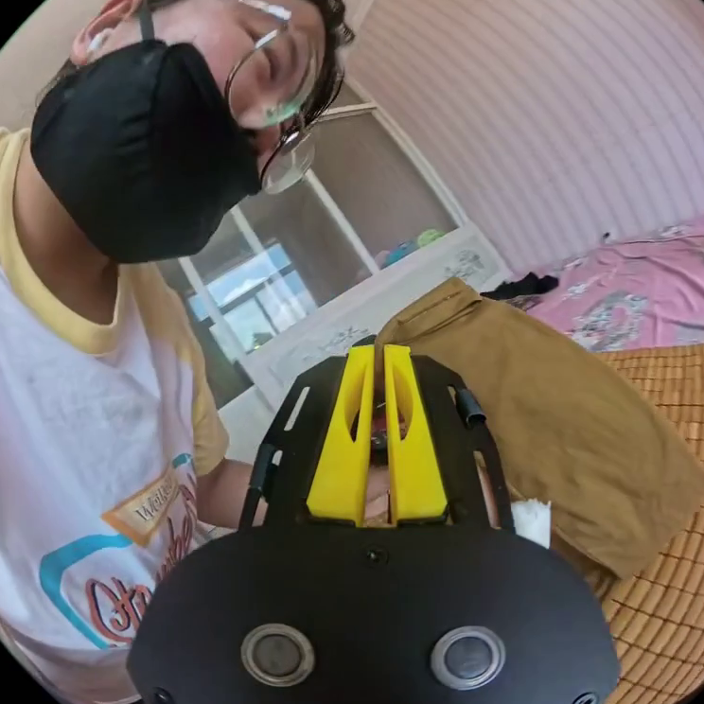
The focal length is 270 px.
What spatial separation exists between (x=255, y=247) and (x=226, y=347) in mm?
688

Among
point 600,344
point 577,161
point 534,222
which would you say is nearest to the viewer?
point 600,344

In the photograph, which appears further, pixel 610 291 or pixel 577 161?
pixel 577 161

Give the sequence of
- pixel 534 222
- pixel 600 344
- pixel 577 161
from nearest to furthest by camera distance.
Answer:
pixel 600 344
pixel 577 161
pixel 534 222

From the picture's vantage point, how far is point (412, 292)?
1.654 meters

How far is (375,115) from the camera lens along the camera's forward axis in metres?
1.875

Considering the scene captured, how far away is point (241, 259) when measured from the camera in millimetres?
1620

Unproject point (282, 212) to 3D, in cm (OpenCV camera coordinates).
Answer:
(-50.8, -97.5, 170.2)

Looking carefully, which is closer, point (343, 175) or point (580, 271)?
point (580, 271)

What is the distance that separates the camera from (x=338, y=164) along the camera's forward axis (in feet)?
5.966

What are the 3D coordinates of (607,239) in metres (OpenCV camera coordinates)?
(1.546, -0.689, 1.044)

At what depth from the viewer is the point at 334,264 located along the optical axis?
5.668 feet

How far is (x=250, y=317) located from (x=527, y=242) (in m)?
2.019

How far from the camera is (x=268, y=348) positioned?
147.4 centimetres

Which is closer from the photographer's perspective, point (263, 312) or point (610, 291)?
point (610, 291)

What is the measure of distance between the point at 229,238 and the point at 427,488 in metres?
1.955

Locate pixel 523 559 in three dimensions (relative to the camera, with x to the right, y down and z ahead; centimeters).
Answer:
(3.5, 4.4, 3.8)

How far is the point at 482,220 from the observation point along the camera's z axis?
5.944 ft

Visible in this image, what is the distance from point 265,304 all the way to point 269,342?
29.0cm

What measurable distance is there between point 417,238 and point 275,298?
1.170m

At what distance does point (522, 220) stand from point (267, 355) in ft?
6.419

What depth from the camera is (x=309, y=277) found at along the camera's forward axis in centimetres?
168.6

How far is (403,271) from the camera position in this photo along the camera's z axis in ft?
5.484
